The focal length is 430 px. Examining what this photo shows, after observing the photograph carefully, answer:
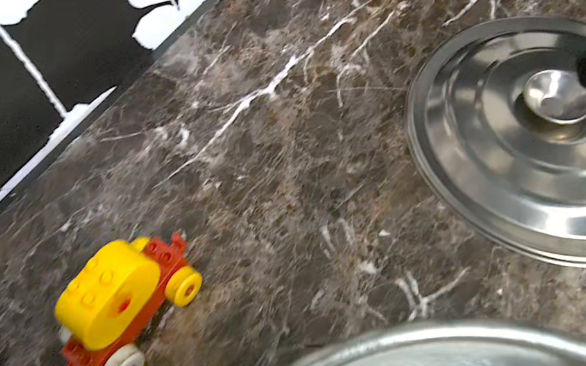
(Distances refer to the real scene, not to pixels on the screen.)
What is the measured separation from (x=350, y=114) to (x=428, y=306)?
0.614 feet

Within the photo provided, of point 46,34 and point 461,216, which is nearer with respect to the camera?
point 461,216

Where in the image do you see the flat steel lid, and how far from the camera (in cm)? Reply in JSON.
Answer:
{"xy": [525, 184], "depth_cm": 34.2}

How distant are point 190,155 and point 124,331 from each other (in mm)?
166

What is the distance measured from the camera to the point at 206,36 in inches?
20.32

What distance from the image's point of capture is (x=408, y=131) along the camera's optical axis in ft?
1.309

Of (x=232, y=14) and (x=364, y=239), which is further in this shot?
(x=232, y=14)

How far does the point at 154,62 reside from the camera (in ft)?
1.721

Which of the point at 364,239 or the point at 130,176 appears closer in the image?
the point at 364,239

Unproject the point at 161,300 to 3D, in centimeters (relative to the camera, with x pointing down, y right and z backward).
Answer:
(8.2, -9.7, -34.4)

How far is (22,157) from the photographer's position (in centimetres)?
47.2

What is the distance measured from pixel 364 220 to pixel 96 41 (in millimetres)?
346

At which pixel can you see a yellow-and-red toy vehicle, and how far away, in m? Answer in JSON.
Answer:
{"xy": [120, 303], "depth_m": 0.308}

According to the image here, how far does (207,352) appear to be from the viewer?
33.5 cm

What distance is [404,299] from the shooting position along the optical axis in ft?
1.072

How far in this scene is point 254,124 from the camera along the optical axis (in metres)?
0.437

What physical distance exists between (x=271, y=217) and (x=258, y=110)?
11.8 cm

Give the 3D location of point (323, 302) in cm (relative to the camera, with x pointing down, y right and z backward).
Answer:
(8.5, 2.5, -33.7)

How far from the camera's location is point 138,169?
17.04 inches
